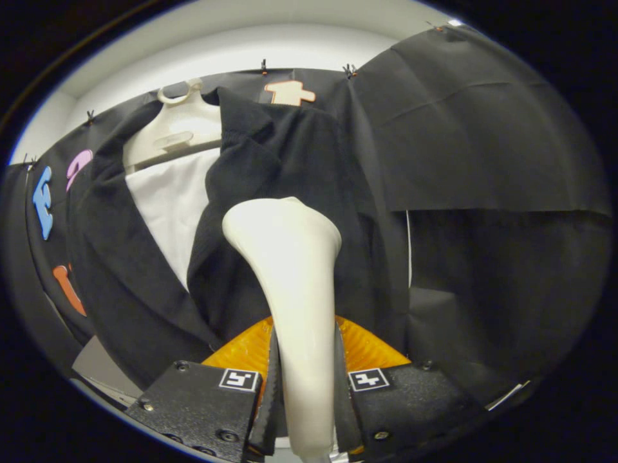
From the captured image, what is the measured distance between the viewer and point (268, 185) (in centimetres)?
18.3

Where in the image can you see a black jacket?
[290, 161]

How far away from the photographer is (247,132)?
0.175 metres

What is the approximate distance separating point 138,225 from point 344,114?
35.79 inches

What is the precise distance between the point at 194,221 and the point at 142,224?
0.188 ft

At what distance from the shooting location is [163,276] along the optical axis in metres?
0.148

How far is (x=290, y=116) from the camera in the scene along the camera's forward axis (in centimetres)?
19.6

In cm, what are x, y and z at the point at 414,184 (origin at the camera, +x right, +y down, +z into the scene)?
(33.3, -17.1, 58.2)

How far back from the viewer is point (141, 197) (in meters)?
0.152

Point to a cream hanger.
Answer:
[177, 128]

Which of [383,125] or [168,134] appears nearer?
[168,134]

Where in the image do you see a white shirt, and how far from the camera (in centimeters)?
[174, 206], 16.6 centimeters

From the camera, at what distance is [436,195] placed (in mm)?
511

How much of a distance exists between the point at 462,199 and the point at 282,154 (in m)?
0.493

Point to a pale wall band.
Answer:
(252, 45)

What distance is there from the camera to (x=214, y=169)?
164mm

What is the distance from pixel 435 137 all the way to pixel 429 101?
0.463ft

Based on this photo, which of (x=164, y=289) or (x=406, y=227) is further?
(x=406, y=227)

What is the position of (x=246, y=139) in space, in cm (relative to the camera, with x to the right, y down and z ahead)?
(-5.9, -10.1, 17.3)

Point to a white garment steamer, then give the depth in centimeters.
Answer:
(293, 283), 11.5 centimeters

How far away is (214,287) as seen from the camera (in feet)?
0.533

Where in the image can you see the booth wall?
[470,128]
